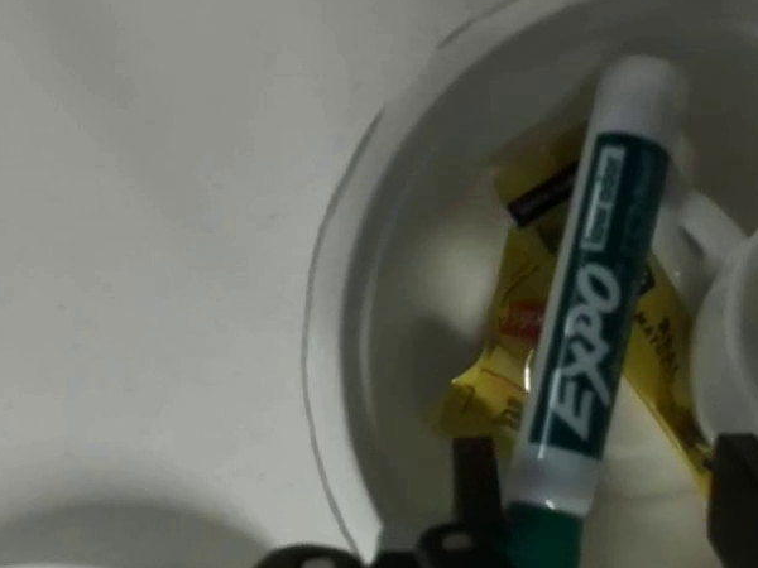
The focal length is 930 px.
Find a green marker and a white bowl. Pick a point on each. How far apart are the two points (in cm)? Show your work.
Green marker: pixel (591, 337), depth ≈ 16.3 cm
White bowl: pixel (335, 292), depth ≈ 17.2 cm
Offset in the image plane ≈ 4.7 cm
Depth offset = 17.2 − 16.3 = 0.9 cm
Total distance = √(offset in the image plane² + depth offset²) = √(4.7² + 0.9²) = 4.8 cm
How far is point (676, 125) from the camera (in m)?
0.171
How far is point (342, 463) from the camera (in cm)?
16.4
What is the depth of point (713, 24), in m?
0.183
